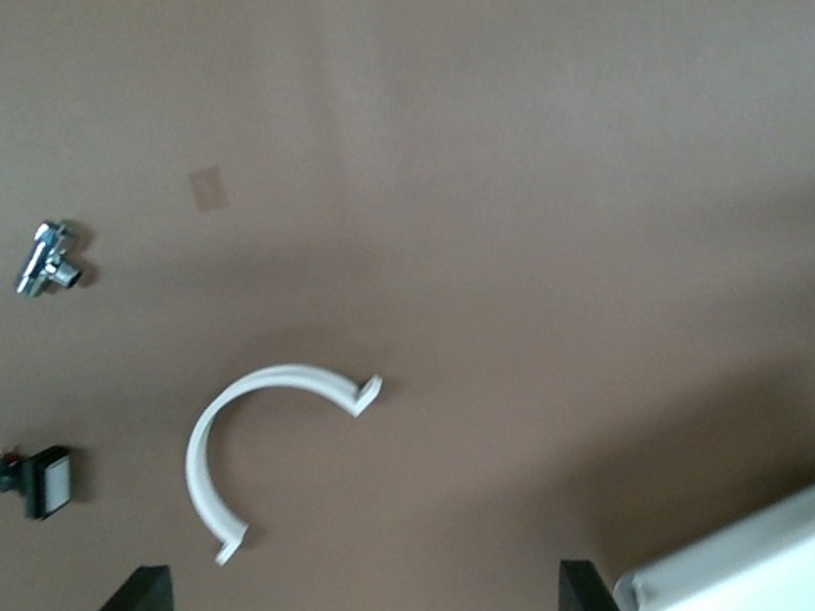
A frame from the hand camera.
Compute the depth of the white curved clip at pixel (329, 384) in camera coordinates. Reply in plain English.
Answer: The depth is 50.2 centimeters.
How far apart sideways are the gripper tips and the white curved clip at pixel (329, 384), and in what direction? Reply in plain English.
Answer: Something like 5.3 centimeters left.
